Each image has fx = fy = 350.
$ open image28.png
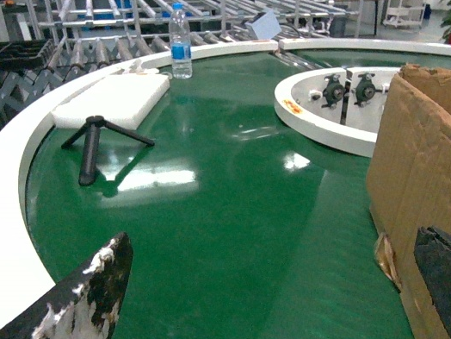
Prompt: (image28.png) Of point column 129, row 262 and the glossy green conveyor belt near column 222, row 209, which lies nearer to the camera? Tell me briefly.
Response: Closer: point column 129, row 262

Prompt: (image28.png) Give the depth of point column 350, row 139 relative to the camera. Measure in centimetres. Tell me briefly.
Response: Estimated at 62.2 centimeters.

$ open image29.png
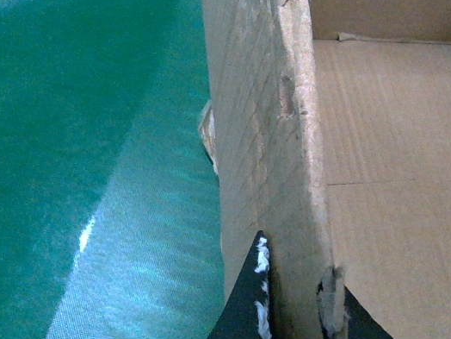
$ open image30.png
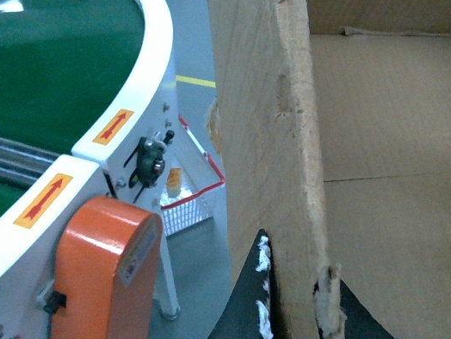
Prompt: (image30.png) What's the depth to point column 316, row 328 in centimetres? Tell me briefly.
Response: Approximately 6.6 centimeters.

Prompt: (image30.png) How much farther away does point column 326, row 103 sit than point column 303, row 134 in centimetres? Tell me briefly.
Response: By about 23.2 centimeters.

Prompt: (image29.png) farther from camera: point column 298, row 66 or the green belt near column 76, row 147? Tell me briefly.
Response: Farther: the green belt near column 76, row 147

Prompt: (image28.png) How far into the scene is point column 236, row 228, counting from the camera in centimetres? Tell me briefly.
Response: Somewhere near 46.2 centimeters.

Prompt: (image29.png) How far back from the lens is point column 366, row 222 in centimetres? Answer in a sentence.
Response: It's about 25.8 centimeters away.

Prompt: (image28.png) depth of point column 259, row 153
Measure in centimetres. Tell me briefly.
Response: Looks like 64.9 centimeters.

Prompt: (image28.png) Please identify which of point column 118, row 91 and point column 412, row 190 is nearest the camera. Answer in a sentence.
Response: Point column 412, row 190 is closer to the camera.

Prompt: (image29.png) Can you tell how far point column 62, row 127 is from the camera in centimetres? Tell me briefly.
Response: Somewhere near 32.8 centimeters.

